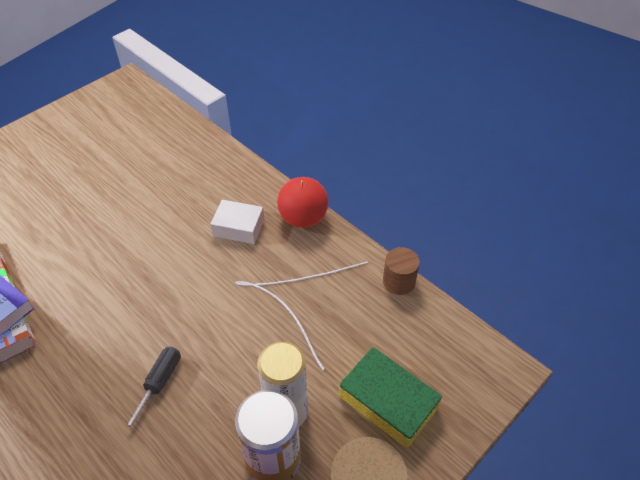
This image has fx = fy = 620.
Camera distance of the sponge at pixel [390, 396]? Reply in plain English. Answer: Along the camera's viewing axis, the sponge at pixel [390, 396] is 29.7 inches out.
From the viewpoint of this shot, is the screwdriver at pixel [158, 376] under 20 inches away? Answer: no
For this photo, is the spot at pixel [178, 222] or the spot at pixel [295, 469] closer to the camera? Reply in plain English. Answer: Looking at the spot at pixel [178, 222] and the spot at pixel [295, 469], the camera sits closer to the spot at pixel [295, 469].
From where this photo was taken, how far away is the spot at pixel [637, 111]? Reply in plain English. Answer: From the viewpoint of this photo, the spot at pixel [637, 111] is 103.1 inches away.
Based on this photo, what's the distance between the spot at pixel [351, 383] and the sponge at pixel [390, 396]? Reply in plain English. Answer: The real-world distance between the spot at pixel [351, 383] and the sponge at pixel [390, 396] is approximately 2.0 inches.
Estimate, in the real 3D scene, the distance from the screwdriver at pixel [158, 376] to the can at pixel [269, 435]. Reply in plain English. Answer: The direct distance between the screwdriver at pixel [158, 376] and the can at pixel [269, 435] works out to 8.5 inches.
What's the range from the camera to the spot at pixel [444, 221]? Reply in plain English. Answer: Measured from the camera, the spot at pixel [444, 221] is 87.8 inches away.
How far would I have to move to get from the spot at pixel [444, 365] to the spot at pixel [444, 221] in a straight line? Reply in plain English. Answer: The spot at pixel [444, 365] and the spot at pixel [444, 221] sit about 57.5 inches from each other.
